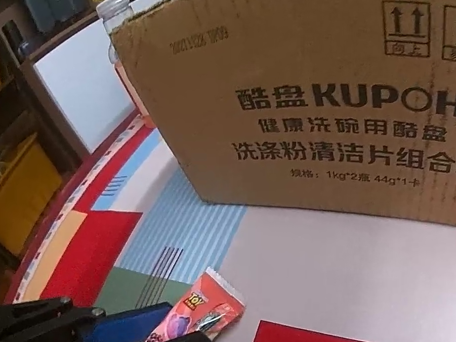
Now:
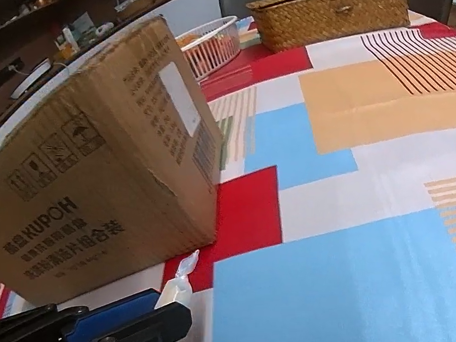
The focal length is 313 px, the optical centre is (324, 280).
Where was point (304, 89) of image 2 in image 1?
out of view
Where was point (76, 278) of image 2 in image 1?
[323, 188]
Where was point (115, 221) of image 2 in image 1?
out of view
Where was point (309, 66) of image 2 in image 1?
out of view
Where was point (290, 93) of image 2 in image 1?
out of view
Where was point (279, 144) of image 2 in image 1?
out of view
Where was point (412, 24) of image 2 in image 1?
out of view
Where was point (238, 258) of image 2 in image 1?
out of view
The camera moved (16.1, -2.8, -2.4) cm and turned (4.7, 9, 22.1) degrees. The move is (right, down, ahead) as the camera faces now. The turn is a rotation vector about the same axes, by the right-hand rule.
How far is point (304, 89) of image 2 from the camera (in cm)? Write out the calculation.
Same point in image 1: out of view, so can't triangulate
Depth by eye: about 30.7 cm
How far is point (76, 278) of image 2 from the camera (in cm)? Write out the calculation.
Same point in image 1: (323, 188)
Lens distortion: too large to triangulate
Depth by eye: about 19.9 cm
